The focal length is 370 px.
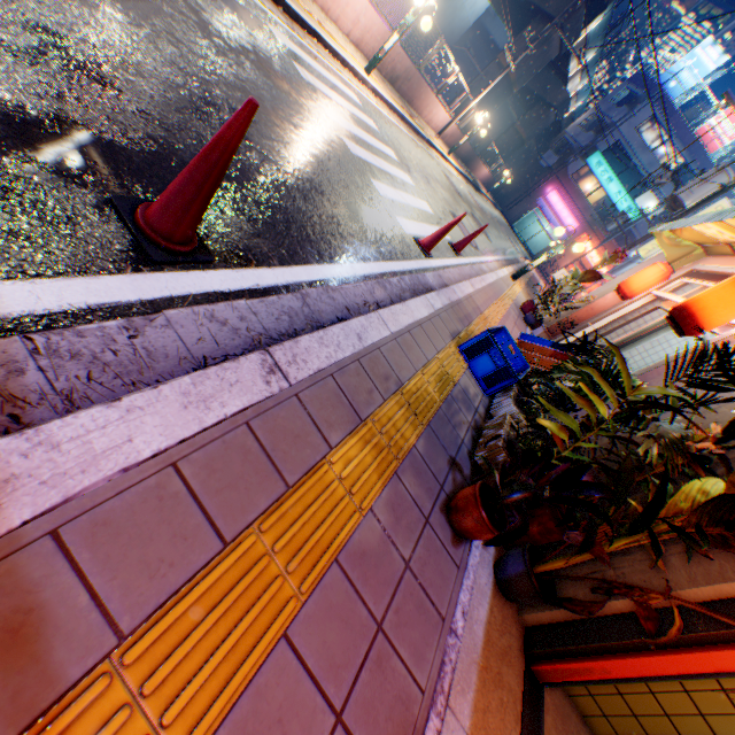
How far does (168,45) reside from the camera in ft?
10.1

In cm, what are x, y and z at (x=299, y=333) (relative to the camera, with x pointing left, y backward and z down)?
(45, -241, -22)

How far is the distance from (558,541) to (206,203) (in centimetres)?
315

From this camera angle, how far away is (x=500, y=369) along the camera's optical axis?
12.8 ft

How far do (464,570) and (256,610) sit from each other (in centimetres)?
139

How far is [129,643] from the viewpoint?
923 mm

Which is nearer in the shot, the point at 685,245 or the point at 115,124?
the point at 115,124

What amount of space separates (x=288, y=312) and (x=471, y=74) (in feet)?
280

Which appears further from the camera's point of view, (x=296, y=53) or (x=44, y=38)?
(x=296, y=53)

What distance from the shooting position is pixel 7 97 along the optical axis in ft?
5.54

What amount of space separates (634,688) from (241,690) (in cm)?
236

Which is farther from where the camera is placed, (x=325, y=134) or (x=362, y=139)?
(x=362, y=139)

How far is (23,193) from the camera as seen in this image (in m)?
1.52

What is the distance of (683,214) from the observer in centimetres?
1537

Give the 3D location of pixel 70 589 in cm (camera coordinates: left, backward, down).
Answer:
(72, -90, 54)

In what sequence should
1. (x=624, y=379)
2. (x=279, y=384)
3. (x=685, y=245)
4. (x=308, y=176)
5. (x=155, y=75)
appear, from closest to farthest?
(x=279, y=384), (x=624, y=379), (x=155, y=75), (x=308, y=176), (x=685, y=245)

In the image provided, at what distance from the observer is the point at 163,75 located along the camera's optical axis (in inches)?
110

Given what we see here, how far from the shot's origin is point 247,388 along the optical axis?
5.28 ft

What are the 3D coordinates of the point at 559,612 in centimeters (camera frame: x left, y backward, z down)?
(-115, -220, 146)

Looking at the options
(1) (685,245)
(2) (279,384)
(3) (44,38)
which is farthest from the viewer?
(1) (685,245)

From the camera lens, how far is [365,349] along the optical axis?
2564 millimetres

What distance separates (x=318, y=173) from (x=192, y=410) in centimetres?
371

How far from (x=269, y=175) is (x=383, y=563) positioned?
3.20 m
